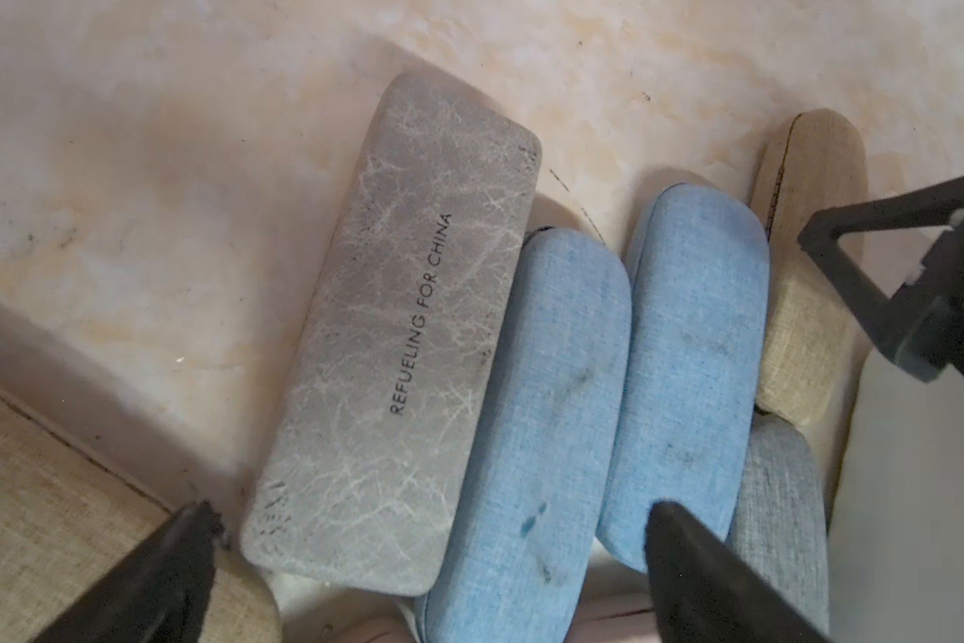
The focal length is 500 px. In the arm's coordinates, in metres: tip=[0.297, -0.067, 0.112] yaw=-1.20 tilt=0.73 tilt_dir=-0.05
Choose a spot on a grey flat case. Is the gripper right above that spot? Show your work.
Grey flat case: at (393, 333)
Spot straight below the gripper: (350, 460)
Offset right in the image ≈ 0.013 m
Offset up in the image ≈ 0.037 m
Image right, in the arm's axes = (cos(yaw), sin(yaw)) = (cos(-1.20), sin(-1.20)) = (0.362, -0.932)
Image up, in the arm's axes = (-sin(yaw), cos(yaw)) = (0.932, 0.362)
Move = offset right × image right + offset up × image up = 0.013 × (0.362, -0.932) + 0.037 × (0.932, 0.362) = (0.039, 0.001) m
Goal = tip + move = (0.297, -0.067) + (0.039, 0.001) = (0.336, -0.066) m
Length of the move = √(0.039² + 0.001²) = 0.039 m
Lined up (within 0.02 m)? 0.039 ≥ 0.02, so no
